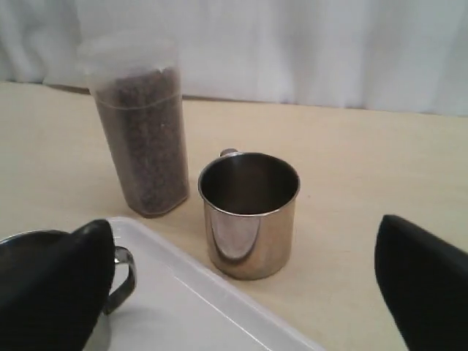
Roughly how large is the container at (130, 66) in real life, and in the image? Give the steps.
True size: about 17.9 cm
Opposite edges: (120, 32), (177, 205)
Apparent size = sqrt((177 - 120)^2 + (205 - 32)^2) = 182 px
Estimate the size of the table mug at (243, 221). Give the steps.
True size: about 11.0 cm
Opposite edges: (235, 278), (253, 152)
Apparent size = sqrt((253 - 235)^2 + (278 - 152)^2) = 127 px
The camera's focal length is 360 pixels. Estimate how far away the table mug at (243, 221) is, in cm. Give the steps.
Depth = focal length * true size / apparent size = 360 * 11.0 / 127 = 31.2 cm
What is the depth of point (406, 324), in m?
0.10
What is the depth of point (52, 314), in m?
0.08
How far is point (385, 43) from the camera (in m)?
0.51
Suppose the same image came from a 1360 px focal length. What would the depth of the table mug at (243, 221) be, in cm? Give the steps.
Depth = focal length * true size / apparent size = 1360 * 11.0 / 127 = 117.8 cm
